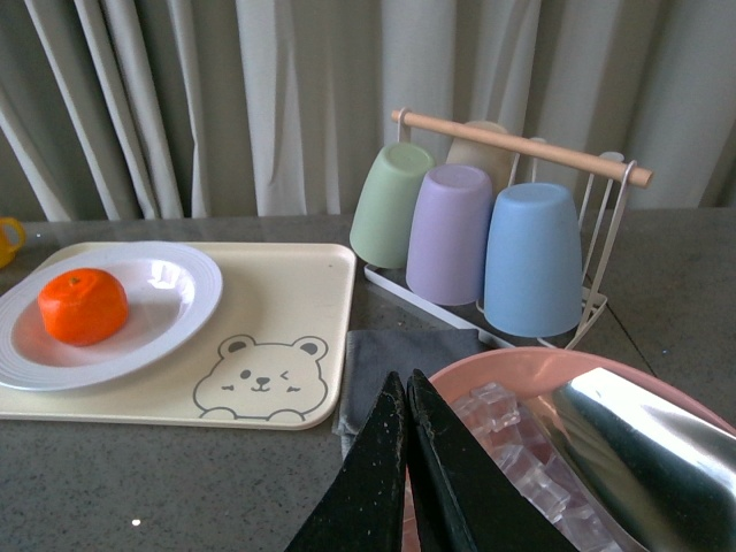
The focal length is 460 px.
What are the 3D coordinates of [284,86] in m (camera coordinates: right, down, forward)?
(-0.099, -0.230, 0.539)

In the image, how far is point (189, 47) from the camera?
1.671 ft

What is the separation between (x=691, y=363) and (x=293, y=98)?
1.639 feet

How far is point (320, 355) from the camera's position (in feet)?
1.370

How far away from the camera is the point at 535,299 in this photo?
34.0 centimetres

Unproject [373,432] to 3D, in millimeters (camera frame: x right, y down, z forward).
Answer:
(1, 26, 78)

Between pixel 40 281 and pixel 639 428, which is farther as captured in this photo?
pixel 40 281

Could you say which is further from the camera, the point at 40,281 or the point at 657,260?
the point at 657,260

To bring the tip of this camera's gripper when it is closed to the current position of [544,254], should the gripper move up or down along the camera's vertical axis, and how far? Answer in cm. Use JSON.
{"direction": "up", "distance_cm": 4.1}

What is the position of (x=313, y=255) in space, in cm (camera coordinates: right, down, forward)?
(-6.7, -3.1, 56.0)

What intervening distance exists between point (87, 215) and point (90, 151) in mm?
124

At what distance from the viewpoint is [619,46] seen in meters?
0.532

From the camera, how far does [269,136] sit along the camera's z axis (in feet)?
1.882

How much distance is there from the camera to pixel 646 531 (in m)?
0.223

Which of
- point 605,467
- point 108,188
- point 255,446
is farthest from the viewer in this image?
point 108,188

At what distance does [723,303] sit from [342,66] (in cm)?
50.0

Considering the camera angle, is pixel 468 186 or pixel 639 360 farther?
pixel 639 360

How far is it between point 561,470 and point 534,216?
164 millimetres

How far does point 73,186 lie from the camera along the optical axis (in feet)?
2.120

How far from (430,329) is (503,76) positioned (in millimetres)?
314

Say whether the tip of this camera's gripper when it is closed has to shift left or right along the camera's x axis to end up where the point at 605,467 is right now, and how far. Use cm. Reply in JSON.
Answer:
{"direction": "right", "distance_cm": 12.6}

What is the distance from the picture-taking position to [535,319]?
0.345 metres

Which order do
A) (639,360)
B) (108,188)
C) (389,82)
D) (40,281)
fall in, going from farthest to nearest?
(108,188) > (389,82) > (40,281) > (639,360)

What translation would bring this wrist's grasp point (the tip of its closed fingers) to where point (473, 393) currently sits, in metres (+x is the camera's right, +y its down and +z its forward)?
(0.057, 0.047, 0.183)

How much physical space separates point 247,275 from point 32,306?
21.0 centimetres

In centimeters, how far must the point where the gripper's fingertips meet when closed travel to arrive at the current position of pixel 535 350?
21.1

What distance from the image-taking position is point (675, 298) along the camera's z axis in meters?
0.481
